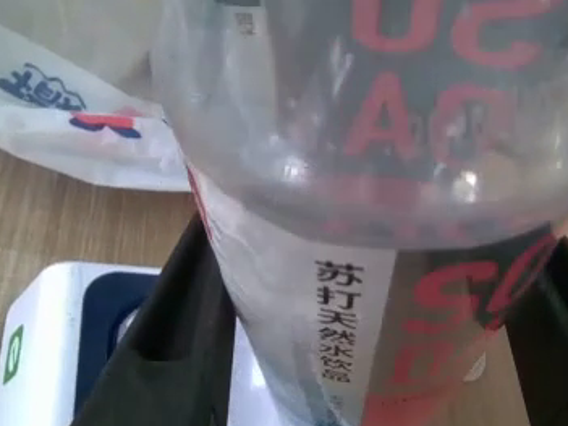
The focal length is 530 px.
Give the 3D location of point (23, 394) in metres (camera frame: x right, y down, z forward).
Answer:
(-0.079, 0.055, 0.163)

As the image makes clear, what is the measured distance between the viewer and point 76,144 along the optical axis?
0.21 metres

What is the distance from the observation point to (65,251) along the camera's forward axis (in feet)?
0.78

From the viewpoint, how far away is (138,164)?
0.22m

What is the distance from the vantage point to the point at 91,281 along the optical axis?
0.18m

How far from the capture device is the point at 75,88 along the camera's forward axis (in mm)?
280

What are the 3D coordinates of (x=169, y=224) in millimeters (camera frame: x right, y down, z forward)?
(-59, 6, 276)

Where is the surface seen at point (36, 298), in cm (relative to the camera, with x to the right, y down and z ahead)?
(-8.2, 2.9, 18.0)

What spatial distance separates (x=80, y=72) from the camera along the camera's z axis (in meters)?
0.29

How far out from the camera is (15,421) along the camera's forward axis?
0.531ft

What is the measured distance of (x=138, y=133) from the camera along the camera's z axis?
23.2 cm

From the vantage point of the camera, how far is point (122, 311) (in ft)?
0.58

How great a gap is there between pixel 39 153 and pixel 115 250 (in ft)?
0.20
